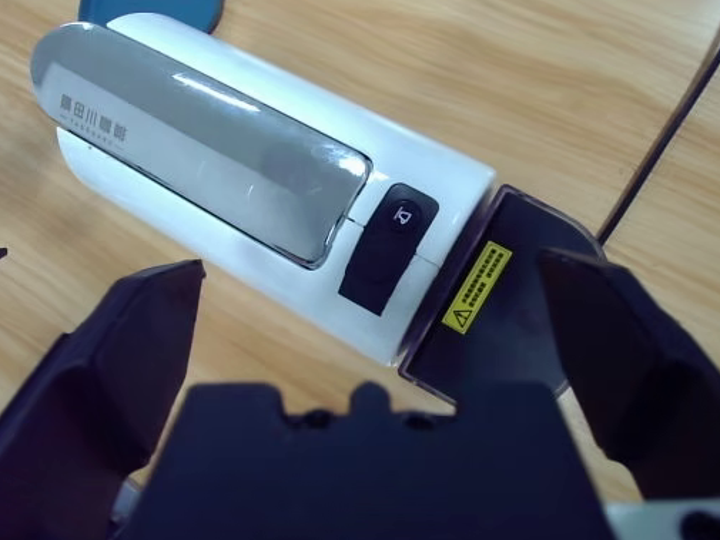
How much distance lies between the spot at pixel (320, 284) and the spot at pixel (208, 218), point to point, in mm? Roughly 57 mm.
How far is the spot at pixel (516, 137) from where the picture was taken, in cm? Roughly 36.3 cm.
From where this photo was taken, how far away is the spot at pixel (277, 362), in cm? Roughly 39.9 cm.
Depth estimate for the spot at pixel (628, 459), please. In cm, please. Roughly 8.1 cm.
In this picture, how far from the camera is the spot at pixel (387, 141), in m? Roughly 0.171 m.
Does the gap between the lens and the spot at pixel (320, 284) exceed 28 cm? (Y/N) N.
